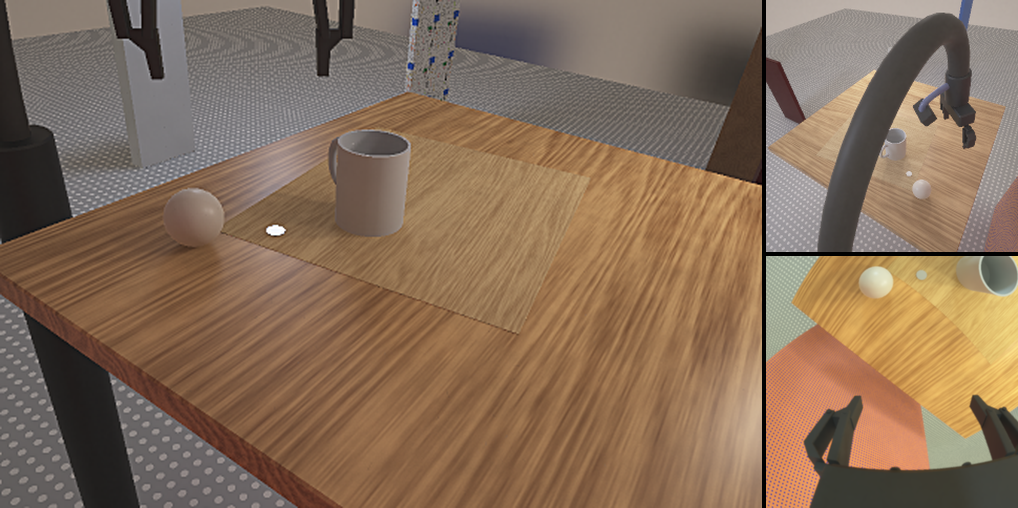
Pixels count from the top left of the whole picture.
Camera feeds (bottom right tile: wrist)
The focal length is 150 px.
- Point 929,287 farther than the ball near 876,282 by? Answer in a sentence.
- The gap is 4.5 centimeters.
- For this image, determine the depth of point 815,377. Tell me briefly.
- 45.0 centimeters.
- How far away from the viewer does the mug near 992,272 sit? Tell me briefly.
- Estimated at 17.7 centimeters.
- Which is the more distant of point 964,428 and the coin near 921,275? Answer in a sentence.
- That would be point 964,428.
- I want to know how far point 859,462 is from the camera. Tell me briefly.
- Roughly 37.8 centimeters.
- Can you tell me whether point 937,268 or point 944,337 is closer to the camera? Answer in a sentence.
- Point 937,268 is nearer.
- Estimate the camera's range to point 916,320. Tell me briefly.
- Looks like 27.0 centimeters.
